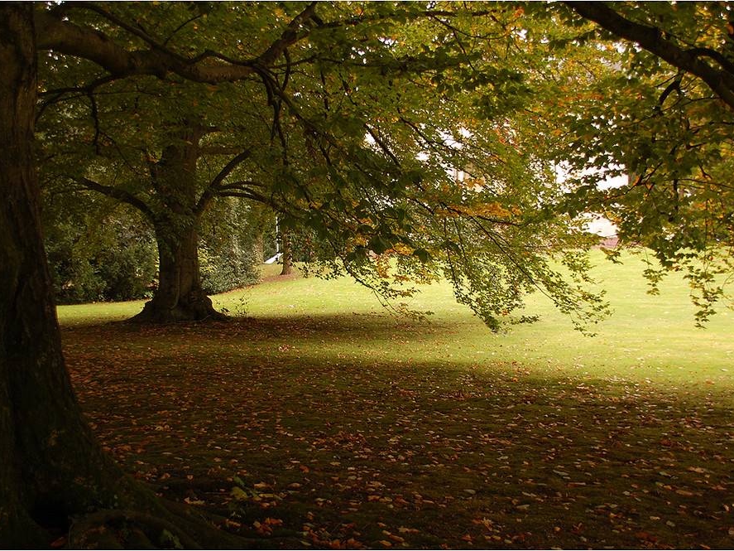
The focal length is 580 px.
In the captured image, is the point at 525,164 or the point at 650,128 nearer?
the point at 650,128

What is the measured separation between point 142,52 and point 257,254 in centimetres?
2742

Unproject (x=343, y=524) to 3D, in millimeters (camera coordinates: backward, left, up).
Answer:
(-4211, 167, -1794)

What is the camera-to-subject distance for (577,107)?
928 cm

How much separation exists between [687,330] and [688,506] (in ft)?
52.8

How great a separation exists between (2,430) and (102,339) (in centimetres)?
1206

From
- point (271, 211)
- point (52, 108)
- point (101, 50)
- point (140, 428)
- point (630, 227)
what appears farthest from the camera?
point (271, 211)

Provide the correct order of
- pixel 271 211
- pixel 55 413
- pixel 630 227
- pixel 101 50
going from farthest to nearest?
1. pixel 271 211
2. pixel 630 227
3. pixel 101 50
4. pixel 55 413

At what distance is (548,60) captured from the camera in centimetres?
1172

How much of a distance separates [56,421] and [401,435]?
4.30m

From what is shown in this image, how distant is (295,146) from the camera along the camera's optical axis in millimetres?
11107

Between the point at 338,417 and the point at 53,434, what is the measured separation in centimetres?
459

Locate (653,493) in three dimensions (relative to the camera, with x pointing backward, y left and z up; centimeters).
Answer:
(-530, -260, -197)

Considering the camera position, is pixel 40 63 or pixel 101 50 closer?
pixel 101 50

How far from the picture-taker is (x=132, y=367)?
34.3ft

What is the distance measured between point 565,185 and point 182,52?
8077 millimetres

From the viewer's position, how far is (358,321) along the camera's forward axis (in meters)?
20.3

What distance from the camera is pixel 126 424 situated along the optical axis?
266 inches

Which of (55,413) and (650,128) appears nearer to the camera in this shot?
(55,413)

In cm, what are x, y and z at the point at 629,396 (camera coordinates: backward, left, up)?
(-1007, -452, -208)

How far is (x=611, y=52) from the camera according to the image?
11600 millimetres

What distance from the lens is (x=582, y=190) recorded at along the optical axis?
8.23 metres

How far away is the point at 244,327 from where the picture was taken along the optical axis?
656 inches
